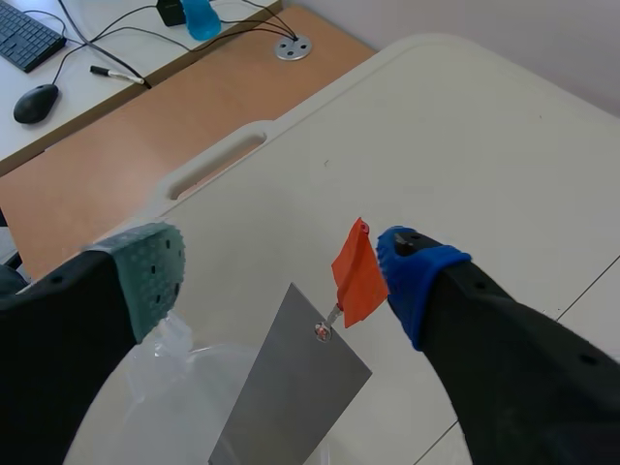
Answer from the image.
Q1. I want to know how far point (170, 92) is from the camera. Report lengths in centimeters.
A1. 72.9cm

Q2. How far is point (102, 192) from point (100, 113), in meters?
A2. 0.197m

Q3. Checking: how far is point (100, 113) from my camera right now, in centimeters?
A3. 72.7cm

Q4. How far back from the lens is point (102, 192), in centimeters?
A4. 63.1cm

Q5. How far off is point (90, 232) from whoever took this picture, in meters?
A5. 0.598m

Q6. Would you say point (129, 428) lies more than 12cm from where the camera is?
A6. yes

